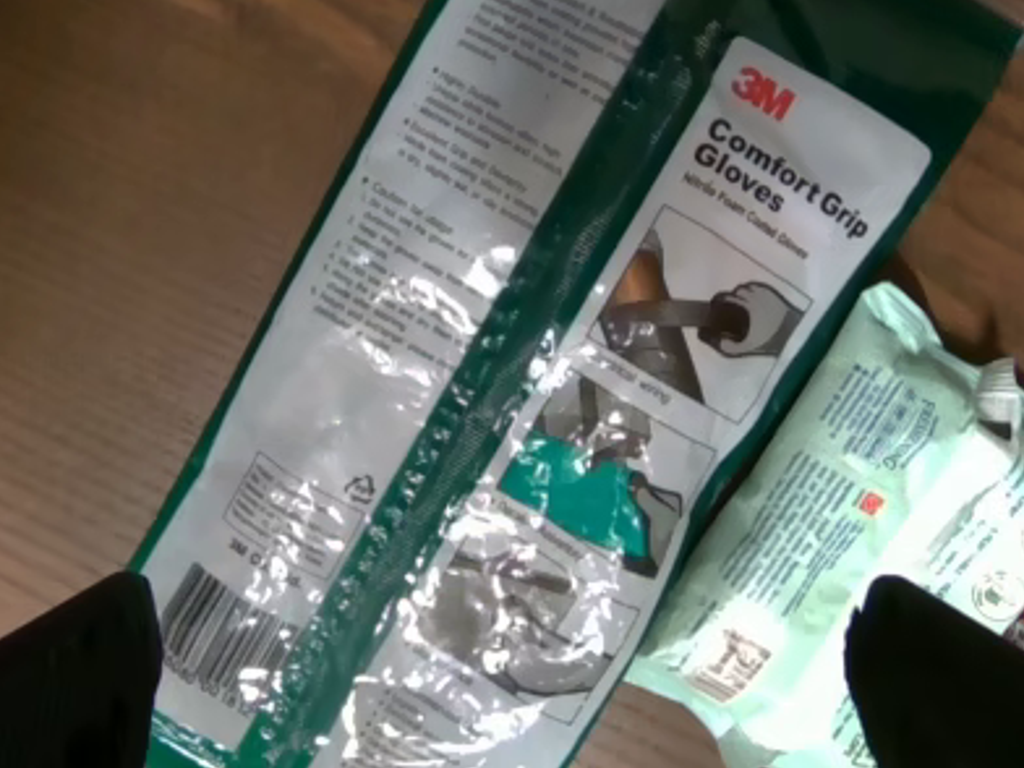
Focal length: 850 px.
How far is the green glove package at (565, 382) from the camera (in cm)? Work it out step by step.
Physical size ~ 12.8 cm
Opposite edges: (314, 224), (725, 482)
Apparent size = sqrt((725 - 314)**2 + (482 - 224)**2) = 485 px
Depth = focal length * physical size / apparent size = 850 * 12.8 / 485 = 22.4 cm
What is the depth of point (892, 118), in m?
0.21
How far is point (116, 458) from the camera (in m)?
0.25
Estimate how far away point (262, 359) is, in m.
0.23
